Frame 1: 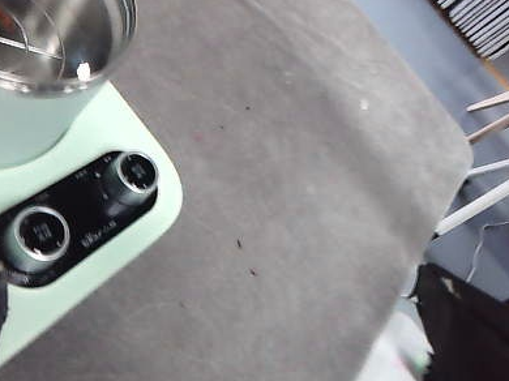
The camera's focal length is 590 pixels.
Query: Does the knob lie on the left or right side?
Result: left
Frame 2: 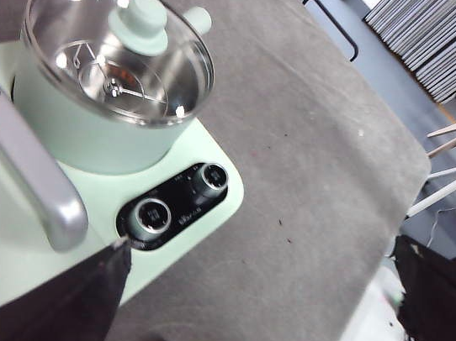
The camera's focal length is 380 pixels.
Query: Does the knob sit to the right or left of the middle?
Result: left
